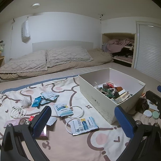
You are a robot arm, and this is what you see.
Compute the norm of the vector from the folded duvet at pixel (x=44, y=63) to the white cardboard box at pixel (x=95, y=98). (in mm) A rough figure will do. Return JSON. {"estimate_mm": 784}
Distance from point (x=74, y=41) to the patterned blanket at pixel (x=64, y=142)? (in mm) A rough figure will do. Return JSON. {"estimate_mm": 1398}
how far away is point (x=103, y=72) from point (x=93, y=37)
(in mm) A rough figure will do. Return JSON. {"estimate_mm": 1211}
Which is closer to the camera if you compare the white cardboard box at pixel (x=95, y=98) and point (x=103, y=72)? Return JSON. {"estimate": "white cardboard box at pixel (x=95, y=98)"}
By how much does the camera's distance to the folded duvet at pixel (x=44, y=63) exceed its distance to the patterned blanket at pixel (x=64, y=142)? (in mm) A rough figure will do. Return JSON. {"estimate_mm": 664}
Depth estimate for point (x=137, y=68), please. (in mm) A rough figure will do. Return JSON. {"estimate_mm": 958}
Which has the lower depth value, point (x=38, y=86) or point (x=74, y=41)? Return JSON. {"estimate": "point (x=38, y=86)"}
